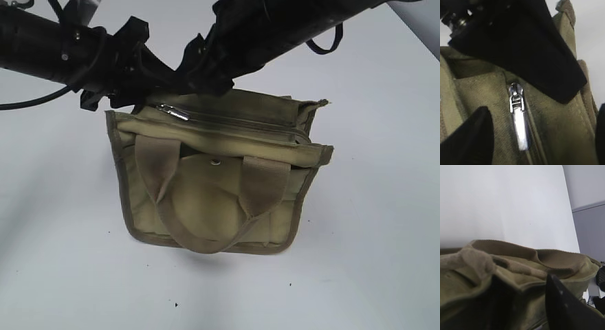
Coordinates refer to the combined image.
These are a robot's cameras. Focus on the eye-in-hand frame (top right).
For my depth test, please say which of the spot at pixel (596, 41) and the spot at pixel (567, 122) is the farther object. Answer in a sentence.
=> Between the spot at pixel (596, 41) and the spot at pixel (567, 122), the greater distance from the camera belongs to the spot at pixel (596, 41).
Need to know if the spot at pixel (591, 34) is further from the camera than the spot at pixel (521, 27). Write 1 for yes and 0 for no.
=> 1
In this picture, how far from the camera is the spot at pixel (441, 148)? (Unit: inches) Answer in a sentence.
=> The spot at pixel (441, 148) appears at a camera distance of 3 inches.
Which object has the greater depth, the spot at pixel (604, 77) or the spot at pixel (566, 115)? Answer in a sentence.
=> Of the spot at pixel (604, 77) and the spot at pixel (566, 115), the one farther from the camera is the spot at pixel (604, 77).
